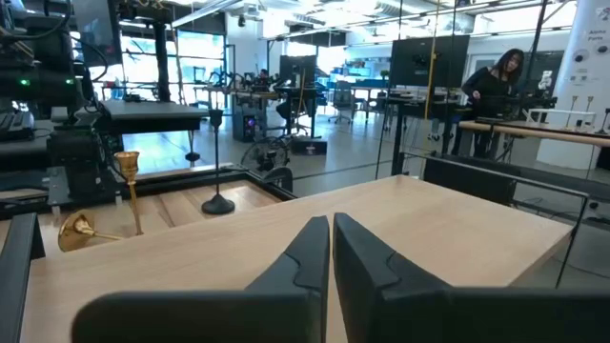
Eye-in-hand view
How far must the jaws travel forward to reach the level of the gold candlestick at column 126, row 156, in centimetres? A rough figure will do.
32 cm in the pointing direction.

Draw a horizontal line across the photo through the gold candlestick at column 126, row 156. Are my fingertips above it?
No.

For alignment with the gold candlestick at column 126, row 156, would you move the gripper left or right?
Left.

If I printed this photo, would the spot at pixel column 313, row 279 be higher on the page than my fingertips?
No.

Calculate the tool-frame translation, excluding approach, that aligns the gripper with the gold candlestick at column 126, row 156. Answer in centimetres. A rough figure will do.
Shift 26 cm to the left and 7 cm down.

